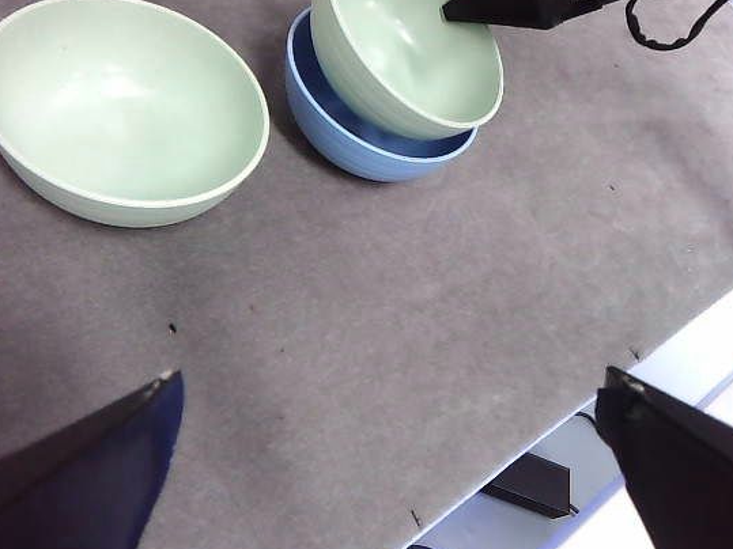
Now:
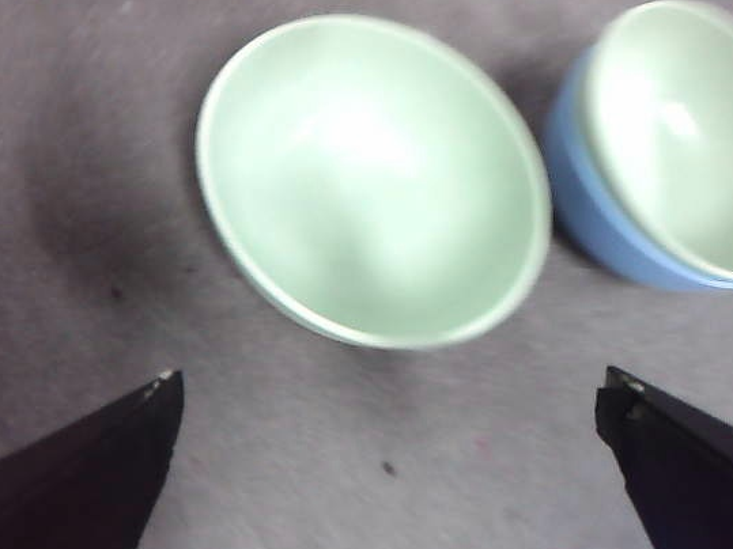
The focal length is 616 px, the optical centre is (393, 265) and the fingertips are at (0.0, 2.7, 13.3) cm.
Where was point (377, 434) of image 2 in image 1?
[161, 305]
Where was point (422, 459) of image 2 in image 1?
[201, 320]
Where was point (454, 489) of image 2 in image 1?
[231, 338]
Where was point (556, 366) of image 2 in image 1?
[315, 251]
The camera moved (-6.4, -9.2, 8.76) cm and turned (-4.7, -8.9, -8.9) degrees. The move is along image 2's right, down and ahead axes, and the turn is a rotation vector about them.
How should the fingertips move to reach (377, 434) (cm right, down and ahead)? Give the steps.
In image 1: (161, 305)
Lens distortion: small
With the camera's turn undone = (161, 305) rotated by (4.7, 8.9, 8.9) degrees = (265, 226)
Parallax in y = 226 - 434 = -208 px
Pixels from centre = 226 - 265 = -39 px
Depth = (focal length · move down - pixels from centre · move ahead) / parallax = (616 · (-9.2) - (-39) · 8.76) / (-208) = (-5667.2 - (-341.64)) / (-208) = -5325.56 / (-208) = 25.6 cm
Right of the camera = (x - centre x) · depth / focal length = (377 - 393) · 25.6 / 616 = -0.7 cm
Down from the camera = (y - centre y) · depth / focal length = (434 - 265) · 25.6 / 616 = 7.0 cm
From the fingertips = (right, down, depth) - fingertips = (-0.7, 7.0, 25.6) - (0.0, 2.7, 13.3) = (-0.7, 4.3, 12.3) cm
Between the fingers? no
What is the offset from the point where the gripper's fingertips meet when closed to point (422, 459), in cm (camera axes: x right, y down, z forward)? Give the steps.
In image 1: (201, 320)
Lens distortion: small
With the camera's turn undone = (201, 320) rotated by (4.7, 8.9, 8.9) degrees = (300, 246)
Parallax in y = 246 - 459 = -213 px
Pixels from centre = 246 - 265 = -19 px
Depth = (focal length · move down - pixels from centre · move ahead) / parallax = (616 · (-9.2) - (-19) · 8.76) / (-213) = (-5667.2 - (-166.44)) / (-213) = -5500.76 / (-213) = 25.8 cm
Right of the camera = (x - centre x) · depth / focal length = (422 - 393) · 25.8 / 616 = 1.2 cm
Down from the camera = (y - centre y) · depth / focal length = (459 - 265) · 25.8 / 616 = 8.1 cm
From the fingertips = (right, down, depth) - fingertips = (1.2, 8.1, 25.8) - (0.0, 2.7, 13.3) = (1.2, 5.4, 12.5) cm
Between the fingers? no
